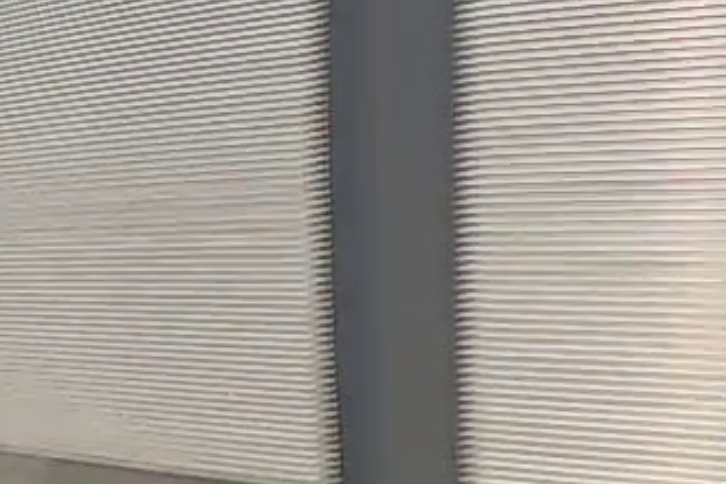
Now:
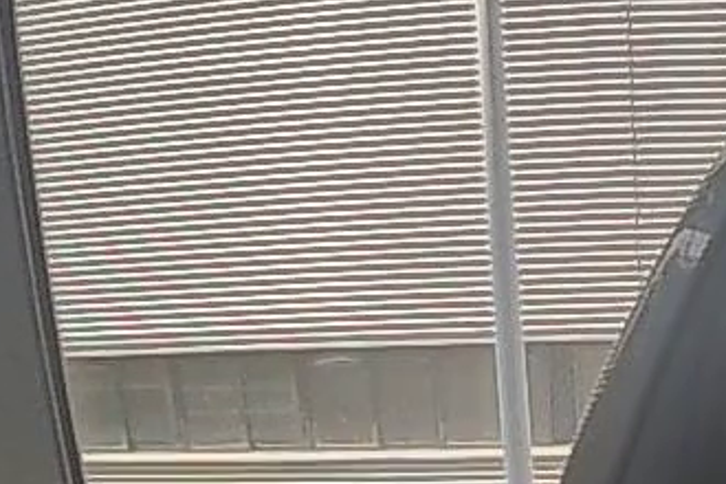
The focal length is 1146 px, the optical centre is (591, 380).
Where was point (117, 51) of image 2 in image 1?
[525, 224]
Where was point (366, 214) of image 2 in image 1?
out of view
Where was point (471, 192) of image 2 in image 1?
out of view
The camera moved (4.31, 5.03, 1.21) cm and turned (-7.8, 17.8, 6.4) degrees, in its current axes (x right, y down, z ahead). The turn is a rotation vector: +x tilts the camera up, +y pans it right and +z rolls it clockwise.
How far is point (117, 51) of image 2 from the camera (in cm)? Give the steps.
In image 1: (525, 224)
Lens distortion: too large to triangulate
Depth ~ 109.8 cm
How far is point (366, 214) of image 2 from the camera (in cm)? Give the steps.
In image 1: out of view, so can't triangulate
Depth ~ 113.2 cm
